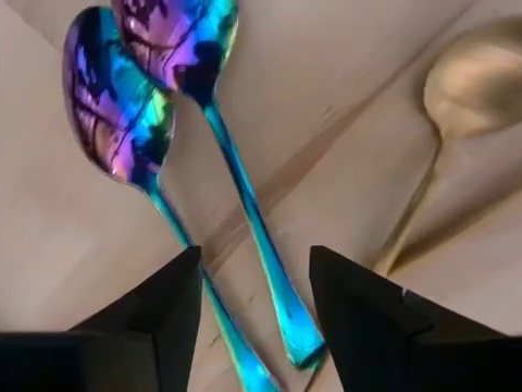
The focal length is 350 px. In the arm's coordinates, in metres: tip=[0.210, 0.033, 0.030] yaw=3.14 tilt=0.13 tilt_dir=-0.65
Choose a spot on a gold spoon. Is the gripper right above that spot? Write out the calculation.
Gold spoon: at (486, 71)
Where the gripper would land: (263, 217)
Offset right in the image ≈ 0.069 m
Offset up in the image ≈ 0.056 m
Image right, in the arm's axes = (cos(yaw), sin(yaw)) = (cos(3.14), sin(3.14)) = (-1.000, 0.002)
Image up, in the arm's axes = (-sin(yaw), cos(yaw)) = (-0.002, -1.000)
Move = offset right × image right + offset up × image up = 0.069 × (-1.000, 0.002) + 0.056 × (-0.002, -1.000) = (-0.069, -0.056) m
Goal = tip + move = (0.210, 0.033) + (-0.069, -0.056) = (0.141, -0.023) m
Distance to move = √((-0.069)² + (-0.056)²) = 0.089 m
Lined up (within 0.02 m)? 0.089 ≥ 0.02, so no
